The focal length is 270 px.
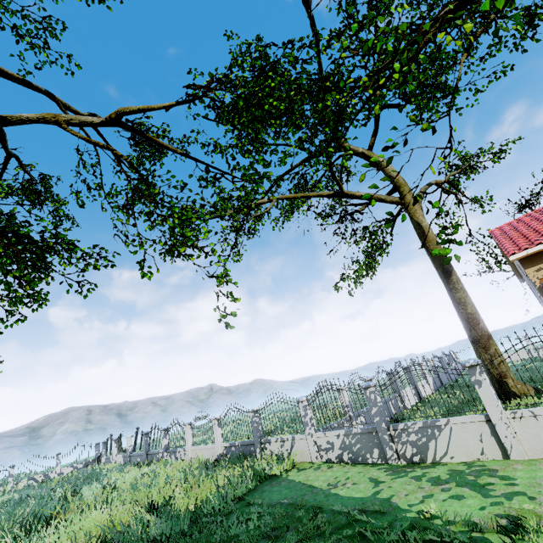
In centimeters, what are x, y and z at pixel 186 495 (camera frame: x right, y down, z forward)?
(-311, 814, 989)

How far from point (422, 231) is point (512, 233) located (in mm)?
5941

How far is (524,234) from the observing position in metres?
15.8

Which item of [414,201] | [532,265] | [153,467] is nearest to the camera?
[414,201]

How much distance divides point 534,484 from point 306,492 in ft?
17.3

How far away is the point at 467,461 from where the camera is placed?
24.2 ft

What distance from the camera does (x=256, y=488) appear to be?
920 cm

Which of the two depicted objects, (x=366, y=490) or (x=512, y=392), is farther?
(x=512, y=392)

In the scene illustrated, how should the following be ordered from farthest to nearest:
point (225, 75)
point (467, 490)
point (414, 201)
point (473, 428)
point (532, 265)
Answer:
point (532, 265) > point (225, 75) > point (473, 428) > point (467, 490) > point (414, 201)

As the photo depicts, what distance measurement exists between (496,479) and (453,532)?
89.0 inches

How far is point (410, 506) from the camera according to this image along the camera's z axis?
18.6 feet

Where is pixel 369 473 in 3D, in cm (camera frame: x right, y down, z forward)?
(291, 599, 807)

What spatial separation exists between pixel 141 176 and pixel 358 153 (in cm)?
1640

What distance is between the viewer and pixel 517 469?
6070 millimetres

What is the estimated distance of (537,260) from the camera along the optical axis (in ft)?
47.4

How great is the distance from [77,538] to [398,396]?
1668 centimetres

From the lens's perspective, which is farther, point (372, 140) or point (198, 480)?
point (372, 140)

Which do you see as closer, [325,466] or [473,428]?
[473,428]

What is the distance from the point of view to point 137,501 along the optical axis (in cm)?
1058

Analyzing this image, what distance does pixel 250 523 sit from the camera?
21.3 feet

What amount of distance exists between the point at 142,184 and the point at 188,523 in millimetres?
18295

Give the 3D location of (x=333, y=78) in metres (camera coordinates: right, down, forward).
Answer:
(1.89, -5.94, 8.35)

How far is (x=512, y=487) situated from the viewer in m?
5.42
